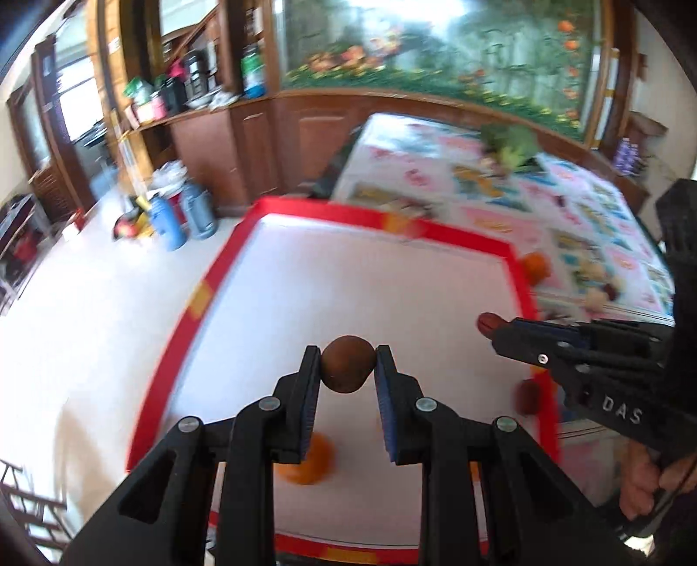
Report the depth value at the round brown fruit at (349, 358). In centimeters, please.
10.6
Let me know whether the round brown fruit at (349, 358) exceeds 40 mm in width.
nope
